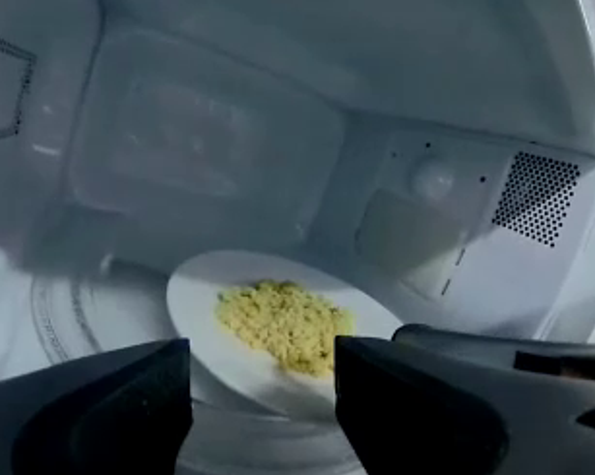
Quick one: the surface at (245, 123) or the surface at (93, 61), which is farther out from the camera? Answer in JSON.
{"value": "surface at (245, 123)"}
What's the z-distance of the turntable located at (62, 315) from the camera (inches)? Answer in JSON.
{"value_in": 4.3}
